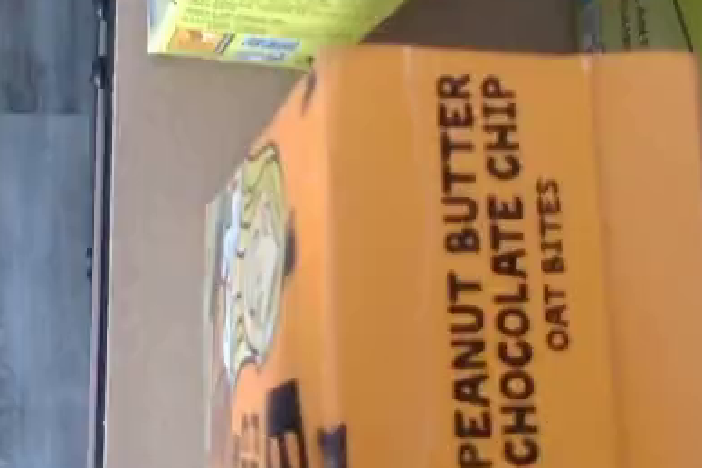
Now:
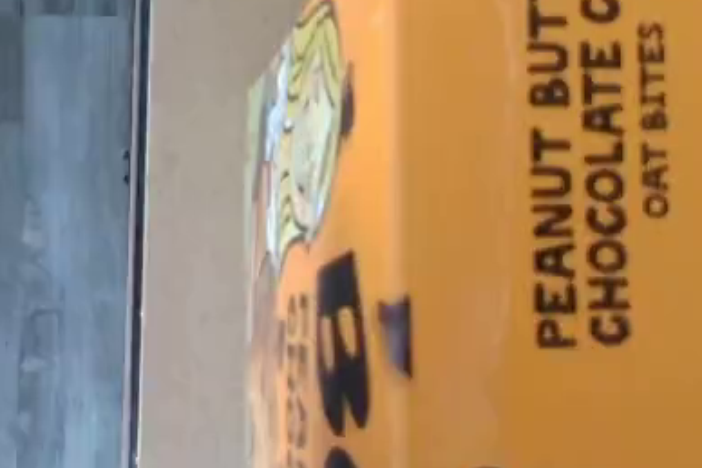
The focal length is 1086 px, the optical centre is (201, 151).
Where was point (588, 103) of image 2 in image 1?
[496, 250]
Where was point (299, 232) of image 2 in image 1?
[251, 353]
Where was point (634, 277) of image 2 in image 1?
[540, 404]
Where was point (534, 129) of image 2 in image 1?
[450, 272]
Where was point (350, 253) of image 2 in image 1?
[293, 382]
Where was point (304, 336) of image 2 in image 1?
[256, 453]
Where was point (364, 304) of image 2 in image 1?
[306, 430]
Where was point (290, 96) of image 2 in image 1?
[242, 223]
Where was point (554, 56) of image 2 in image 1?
[465, 209]
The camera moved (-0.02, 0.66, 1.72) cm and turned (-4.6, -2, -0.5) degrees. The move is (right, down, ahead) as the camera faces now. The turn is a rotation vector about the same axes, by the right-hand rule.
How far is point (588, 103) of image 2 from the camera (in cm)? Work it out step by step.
Same point in image 1: (496, 250)
Lens distortion: small
Corrected for the turn = (496, 250) rotated by (4.6, 2, 0.5) degrees = (535, 166)
Parallax in y = 166 − 103 = 63 px
Pixels from centre = 166 − 151 = 15 px
Depth = (focal length × move down − pixels from centre × move ahead) ÷ parallax = (1086 × 0.66 − 15 × 1.72) ÷ 63 = (716.76 − 25.8) ÷ 63 = 690.96 ÷ 63 = 11.0 cm
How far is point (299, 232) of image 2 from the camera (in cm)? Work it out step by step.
Same point in image 1: (251, 353)
Lens distortion: small
Corrected for the turn = (251, 353) rotated by (4.6, 2, 0.5) degrees = (287, 265)
Parallax in y = 265 − 232 = 33 px
Pixels from centre = 265 − 151 = 114 px
Depth = (focal length × move down − pixels from centre × move ahead) ÷ parallax = (1086 × 0.66 − 114 × 1.72) ÷ 33 = (716.76 − 196.08) ÷ 33 = 520.68 ÷ 33 = 15.8 cm
